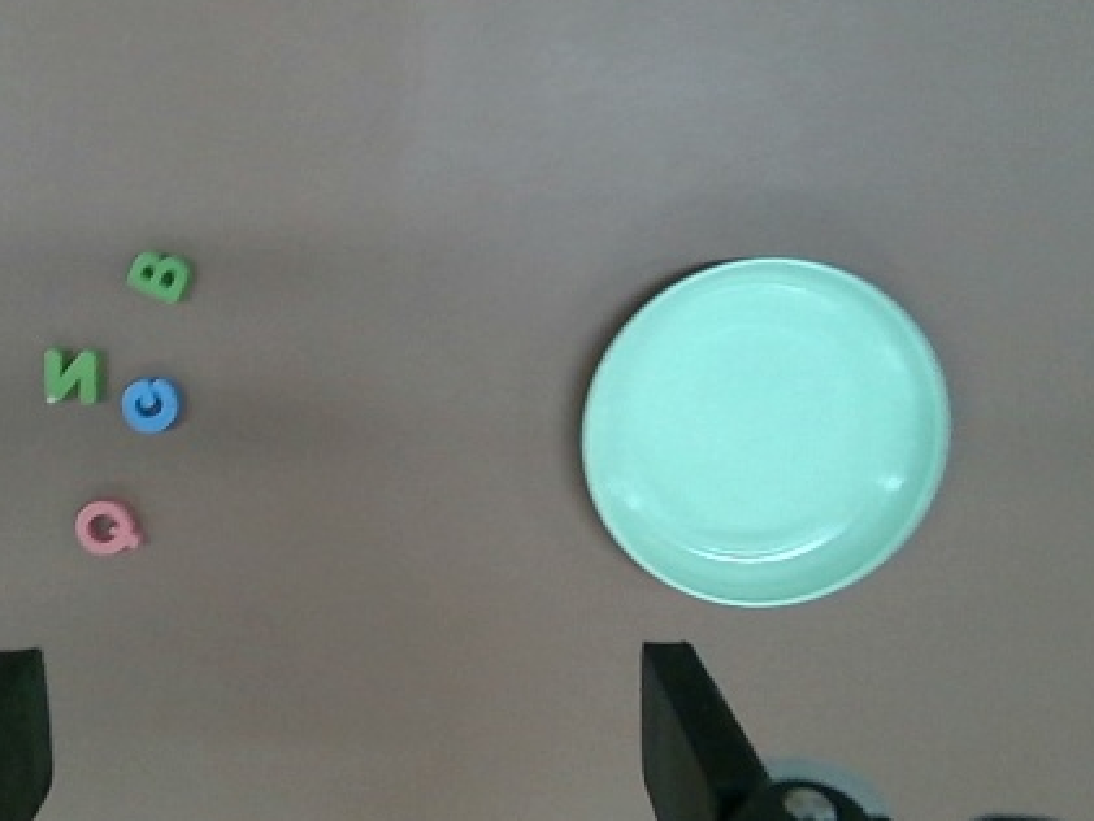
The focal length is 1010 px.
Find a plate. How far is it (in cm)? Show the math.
Position in the image: (765, 409)
Endpoints: (583, 431), (949, 431)
Apparent span = 949 - 583 = 366 px
Actual span ≈ 20.1 cm
Distance from the camera = focal length * actual span / apparent span = 1010 * 20.1 / 366 = 55.5 cm
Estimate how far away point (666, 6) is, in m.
0.54
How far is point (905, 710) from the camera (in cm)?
59.3
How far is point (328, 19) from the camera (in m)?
0.55
